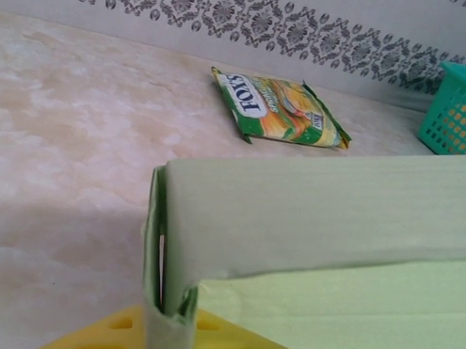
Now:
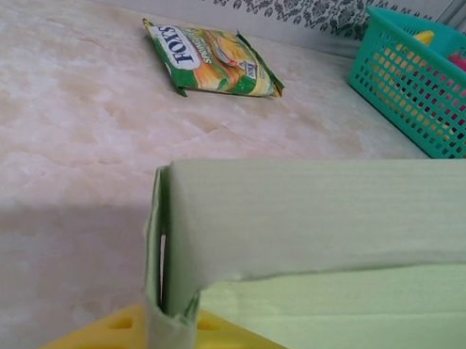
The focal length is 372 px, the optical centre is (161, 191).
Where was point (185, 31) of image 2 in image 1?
[253, 80]
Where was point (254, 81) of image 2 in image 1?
[320, 132]
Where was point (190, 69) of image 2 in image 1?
[257, 117]
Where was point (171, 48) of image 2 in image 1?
[239, 96]
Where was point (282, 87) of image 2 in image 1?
[349, 139]
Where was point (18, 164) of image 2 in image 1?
[91, 199]
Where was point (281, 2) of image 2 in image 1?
[349, 54]
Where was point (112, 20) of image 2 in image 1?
[182, 66]
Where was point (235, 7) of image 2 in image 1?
[302, 57]
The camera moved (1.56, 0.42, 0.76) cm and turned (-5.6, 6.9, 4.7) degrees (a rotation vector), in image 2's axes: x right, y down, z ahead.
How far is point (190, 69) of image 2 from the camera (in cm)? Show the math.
Match in image 1: (257, 117)
Lens distortion: small
Corrected for the turn = (257, 117) rotated by (5.6, -6.9, -4.7) degrees = (204, 75)
Disparity in x = 204 - 190 = 14 px
Pixels from centre = 204 - 161 = 43 px
Depth = (focal length * move right - pixels from centre * move ahead) / disparity = (372 * 1.56 - 43 * 0.76) / 14 = (580.32 - 32.68) / 14 = 547.64 / 14 = 39.1 cm
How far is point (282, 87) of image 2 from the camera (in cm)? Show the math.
Match in image 1: (349, 139)
Lens distortion: small
Corrected for the turn = (349, 139) rotated by (5.6, -6.9, -4.7) degrees = (293, 92)
Disparity in x = 293 - 282 = 11 px
Pixels from centre = 293 - 161 = 132 px
Depth = (focal length * move right - pixels from centre * move ahead) / disparity = (372 * 1.56 - 132 * 0.76) / 11 = (580.32 - 100.32) / 11 = 480 / 11 = 43.6 cm
